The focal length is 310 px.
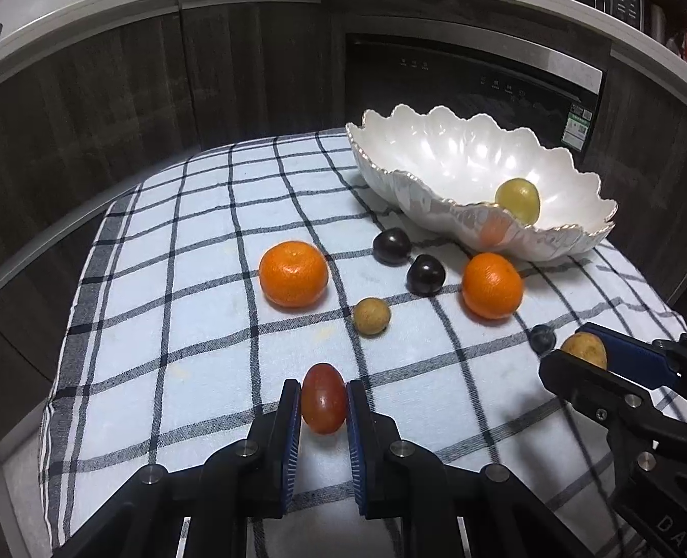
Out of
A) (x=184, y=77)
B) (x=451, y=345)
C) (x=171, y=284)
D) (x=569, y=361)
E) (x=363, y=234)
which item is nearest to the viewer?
(x=569, y=361)

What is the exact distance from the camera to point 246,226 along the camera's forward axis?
0.265 metres

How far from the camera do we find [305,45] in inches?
23.85

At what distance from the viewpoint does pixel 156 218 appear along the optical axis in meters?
0.275

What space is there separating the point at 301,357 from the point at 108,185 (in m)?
0.550

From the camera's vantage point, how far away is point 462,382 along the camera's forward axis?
0.165 m

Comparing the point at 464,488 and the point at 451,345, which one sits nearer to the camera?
the point at 464,488

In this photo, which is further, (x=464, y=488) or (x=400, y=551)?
(x=400, y=551)

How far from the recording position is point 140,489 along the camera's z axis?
2.02 inches

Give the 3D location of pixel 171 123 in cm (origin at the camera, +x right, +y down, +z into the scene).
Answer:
(-32.7, -31.6, 49.3)

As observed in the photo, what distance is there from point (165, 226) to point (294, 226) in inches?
5.02

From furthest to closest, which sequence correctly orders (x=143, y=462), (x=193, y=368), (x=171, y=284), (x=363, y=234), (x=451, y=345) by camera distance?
(x=363, y=234)
(x=171, y=284)
(x=451, y=345)
(x=193, y=368)
(x=143, y=462)

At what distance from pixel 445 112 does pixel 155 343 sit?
425mm

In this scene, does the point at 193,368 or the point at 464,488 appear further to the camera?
the point at 193,368

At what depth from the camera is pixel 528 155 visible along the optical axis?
337 mm

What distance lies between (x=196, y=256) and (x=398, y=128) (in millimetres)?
277

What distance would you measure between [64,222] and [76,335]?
422mm

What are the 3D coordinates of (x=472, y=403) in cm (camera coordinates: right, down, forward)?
(7.4, 6.8, 15.5)

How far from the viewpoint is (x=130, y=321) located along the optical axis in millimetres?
184

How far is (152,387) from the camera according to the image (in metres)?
0.151

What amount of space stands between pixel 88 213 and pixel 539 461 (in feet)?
2.302

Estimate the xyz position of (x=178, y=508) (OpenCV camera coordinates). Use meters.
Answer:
(-0.042, 0.058, 0.055)

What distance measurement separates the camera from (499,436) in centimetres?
14.0
